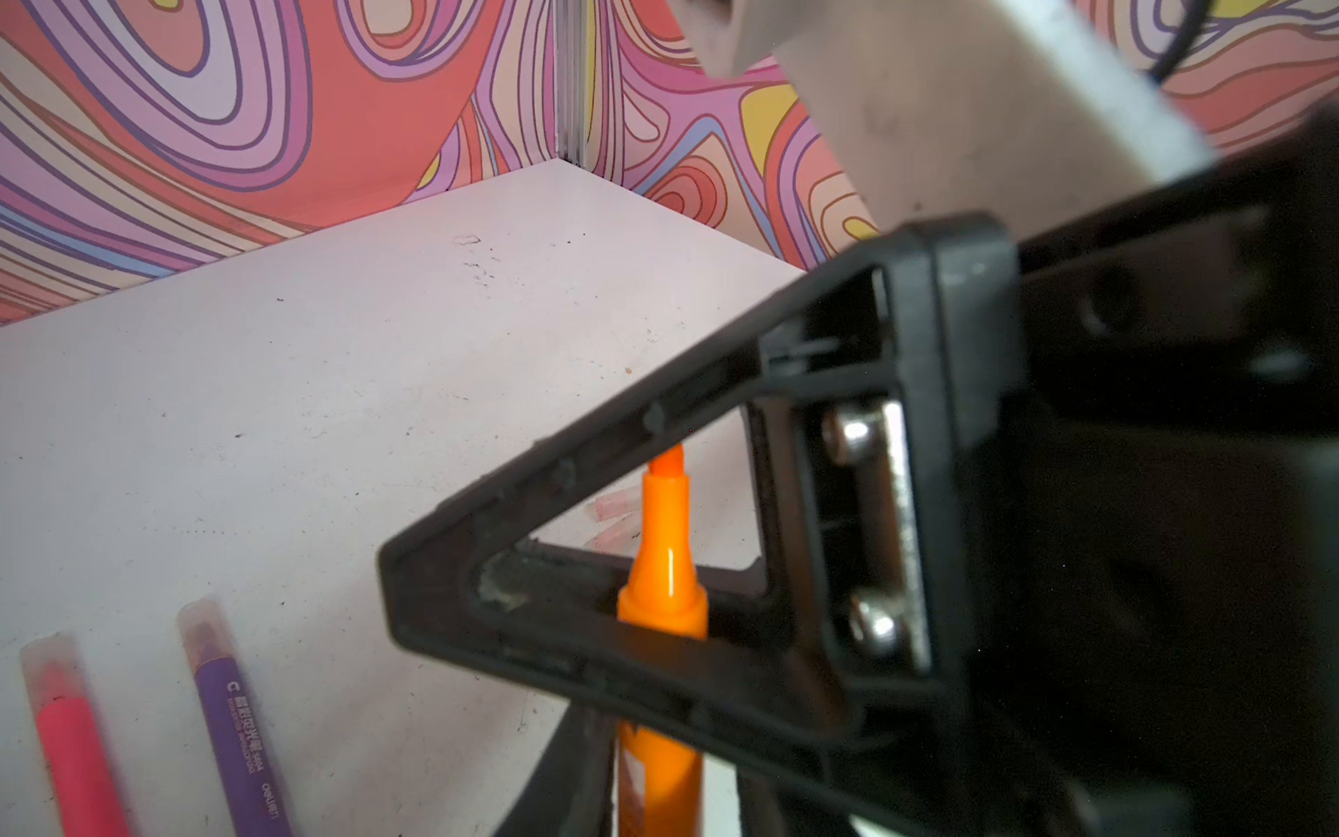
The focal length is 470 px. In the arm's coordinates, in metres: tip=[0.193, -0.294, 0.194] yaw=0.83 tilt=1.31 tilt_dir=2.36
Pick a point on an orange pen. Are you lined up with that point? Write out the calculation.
Orange pen: pixel (653, 588)
Spot straight below the gripper: (672, 675)
Error right in the picture ≈ -0.008 m
Error up in the picture ≈ 0.000 m
Picture right, in the arm's axes = (cos(yaw), sin(yaw)) = (cos(0.83), sin(0.83)) = (0.675, 0.738)
Picture up, in the arm's axes = (-sin(yaw), cos(yaw)) = (-0.738, 0.675)
Move = error right × picture right + error up × picture up = -0.008 × (0.675, 0.738) + 0.000 × (-0.738, 0.675) = (-0.005, -0.006) m
New position = tip + move = (0.193, -0.294) + (-0.005, -0.006) = (0.188, -0.300) m
Length of the move = √((-0.005)² + (-0.006)²) = 0.008 m
Lined up (within 0.02 m)? 0.008 < 0.02, so yes
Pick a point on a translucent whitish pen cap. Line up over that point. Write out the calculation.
Translucent whitish pen cap: pixel (206, 640)
Spot straight below the gripper: (672, 675)
Error right in the picture ≈ -0.207 m
Error up in the picture ≈ 0.065 m
Picture right, in the arm's axes = (cos(yaw), sin(yaw)) = (cos(0.83), sin(0.83)) = (0.675, 0.738)
Picture up, in the arm's axes = (-sin(yaw), cos(yaw)) = (-0.738, 0.675)
Move = error right × picture right + error up × picture up = -0.207 × (0.675, 0.738) + 0.065 × (-0.738, 0.675) = (-0.188, -0.109) m
New position = tip + move = (0.193, -0.294) + (-0.188, -0.109) = (0.005, -0.403) m
Length of the move = √((-0.188)² + (-0.109)²) = 0.217 m
Lined up before the move (within 0.02 m)? 0.217 ≥ 0.02, so no
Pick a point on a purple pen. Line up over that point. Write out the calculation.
Purple pen: pixel (225, 699)
Spot straight below the gripper: (672, 675)
Error right in the picture ≈ -0.183 m
Error up in the picture ≈ 0.041 m (measured parallel to the ground, though from here the point appears below the landing spot)
Picture right, in the arm's axes = (cos(yaw), sin(yaw)) = (cos(0.83), sin(0.83)) = (0.675, 0.738)
Picture up, in the arm's axes = (-sin(yaw), cos(yaw)) = (-0.738, 0.675)
Move = error right × picture right + error up × picture up = -0.183 × (0.675, 0.738) + 0.041 × (-0.738, 0.675) = (-0.154, -0.107) m
New position = tip + move = (0.193, -0.294) + (-0.154, -0.107) = (0.039, -0.401) m
Length of the move = √((-0.154)² + (-0.107)²) = 0.188 m
Lined up before the move (within 0.02 m)? 0.188 ≥ 0.02, so no
